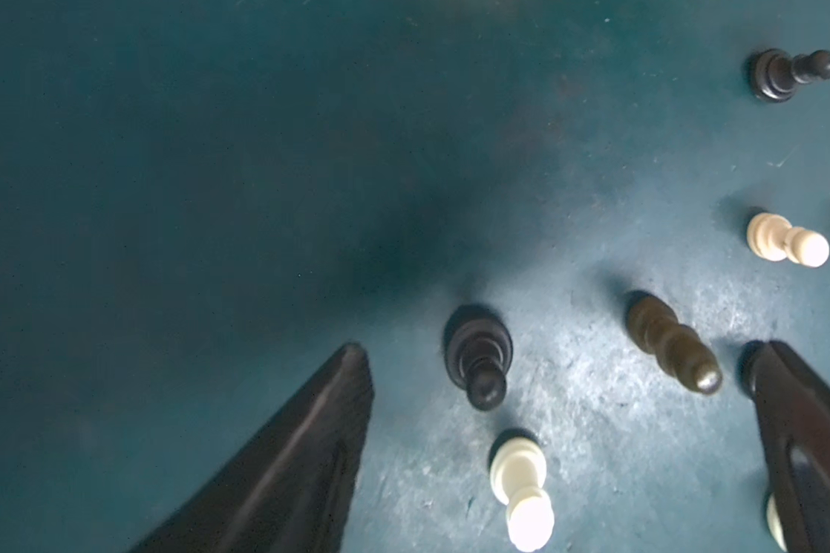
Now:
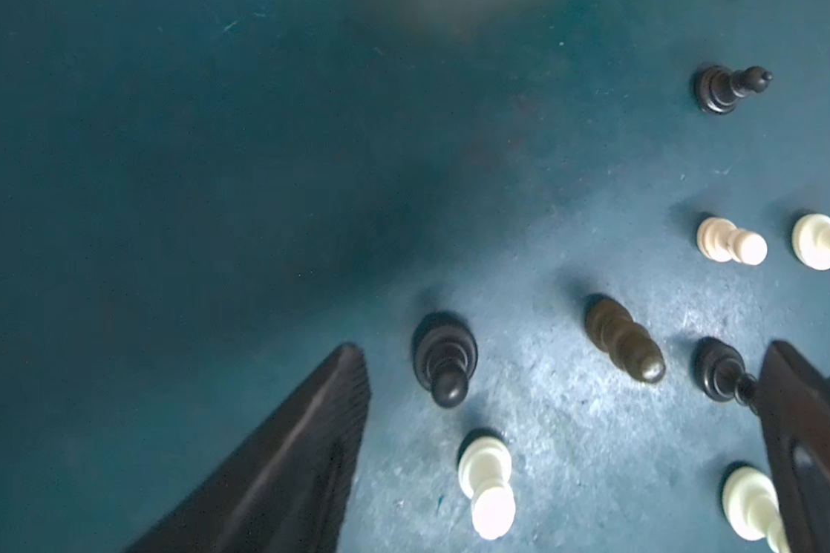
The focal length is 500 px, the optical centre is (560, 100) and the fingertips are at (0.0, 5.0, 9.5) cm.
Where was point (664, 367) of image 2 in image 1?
[719, 375]
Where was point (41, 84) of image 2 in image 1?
[56, 49]
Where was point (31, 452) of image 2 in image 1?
[45, 438]
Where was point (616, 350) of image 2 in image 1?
[665, 354]
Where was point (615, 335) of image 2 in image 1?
[662, 338]
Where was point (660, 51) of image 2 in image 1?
[712, 31]
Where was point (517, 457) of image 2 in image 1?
[552, 460]
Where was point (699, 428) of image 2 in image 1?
[744, 437]
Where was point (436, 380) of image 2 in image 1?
[471, 379]
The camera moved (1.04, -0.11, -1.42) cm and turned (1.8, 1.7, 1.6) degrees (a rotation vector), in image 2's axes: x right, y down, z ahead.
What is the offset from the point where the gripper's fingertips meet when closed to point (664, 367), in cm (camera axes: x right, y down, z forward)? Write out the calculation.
In image 1: (719, 375)
Lens distortion: small
With the camera's turn undone = (719, 375) rotated by (-1.8, -1.7, -1.6) degrees = (713, 389)
Parallax in x = 713 - 664 = 49 px
Pixels from centre = 713 - 560 = 153 px
Depth = (focal length × move right - pixels from centre × move ahead) / parallax = (500 × 1.04 - 153 × (-1.42)) / 49 = (520 - (-217.26)) / 49 = 737.26 / 49 = 15.0 cm
Right of the camera ≈ 3.1 cm
Down from the camera ≈ 7.5 cm
Offset = (right, down, depth) - fingertips = (3.1, 7.5, 15.0) - (0.0, 5.0, 9.5) = (3.1, 2.5, 5.5) cm
Between the fingers? no
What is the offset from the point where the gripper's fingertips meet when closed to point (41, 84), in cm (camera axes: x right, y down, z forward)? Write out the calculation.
In image 1: (56, 49)
Lens distortion: small
With the camera's turn undone = (56, 49) rotated by (-1.8, -1.7, -1.6) degrees = (25, 78)
Parallax in x = 25 - 41 = -16 px
Pixels from centre = 25 - 560 = -535 px
Depth = (focal length × move right - pixels from centre × move ahead) / parallax = (500 × 1.04 - (-535) × (-1.42)) / (-16) = (520 - 759.7) / (-16) = -239.7 / (-16) = 15.0 cm
Right of the camera = (x - centre x) × depth / focal length = (41 - 560) × 15.0 / 500 = -15.6 cm
Down from the camera = (y - centre y) × depth / focal length = (84 - 100) × 15.0 / 500 = -0.5 cm
Offset = (right, down, depth) - fingertips = (-15.6, -0.5, 15.0) - (0.0, 5.0, 9.5) = (-15.6, -5.5, 5.5) cm
Between the fingers? no
